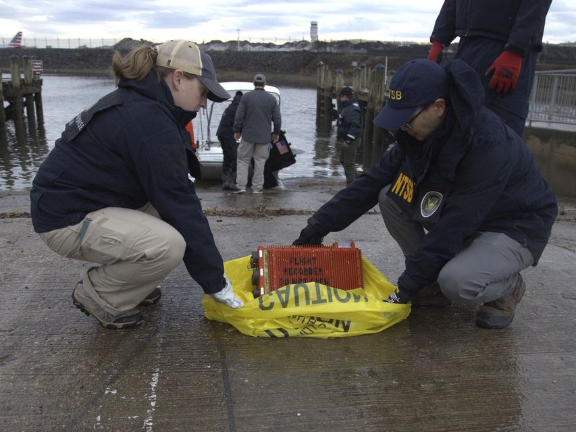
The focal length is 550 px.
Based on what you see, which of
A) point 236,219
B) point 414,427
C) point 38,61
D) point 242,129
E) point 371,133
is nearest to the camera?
point 414,427

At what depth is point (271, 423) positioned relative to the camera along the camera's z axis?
7.19 ft

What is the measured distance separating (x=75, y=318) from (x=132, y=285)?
47cm

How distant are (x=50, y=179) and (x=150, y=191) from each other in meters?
0.50

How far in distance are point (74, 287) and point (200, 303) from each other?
0.79 metres

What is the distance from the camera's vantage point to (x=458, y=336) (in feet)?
9.58

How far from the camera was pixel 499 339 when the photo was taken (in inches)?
114

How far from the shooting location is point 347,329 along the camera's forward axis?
9.42ft

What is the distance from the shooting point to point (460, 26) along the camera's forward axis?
11.7ft

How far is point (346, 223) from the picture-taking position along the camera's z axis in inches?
131

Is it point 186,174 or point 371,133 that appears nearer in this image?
point 186,174

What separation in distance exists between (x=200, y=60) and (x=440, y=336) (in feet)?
6.15

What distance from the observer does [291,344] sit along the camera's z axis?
2797mm

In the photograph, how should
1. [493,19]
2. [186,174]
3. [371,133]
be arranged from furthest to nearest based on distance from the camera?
[371,133]
[493,19]
[186,174]

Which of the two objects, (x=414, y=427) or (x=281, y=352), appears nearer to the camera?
(x=414, y=427)

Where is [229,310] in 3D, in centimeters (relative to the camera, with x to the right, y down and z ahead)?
(-31, 49, 286)

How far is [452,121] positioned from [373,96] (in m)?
15.4

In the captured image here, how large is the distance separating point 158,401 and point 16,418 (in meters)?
0.54

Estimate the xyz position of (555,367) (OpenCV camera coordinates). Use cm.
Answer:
(129, 73, 264)

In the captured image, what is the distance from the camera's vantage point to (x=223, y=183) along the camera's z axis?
10.3 meters

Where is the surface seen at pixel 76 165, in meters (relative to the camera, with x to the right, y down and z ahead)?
(-1.01, -0.24, 2.63)

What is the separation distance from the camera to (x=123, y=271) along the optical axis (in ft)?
8.88

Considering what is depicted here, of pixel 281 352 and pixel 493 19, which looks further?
pixel 493 19
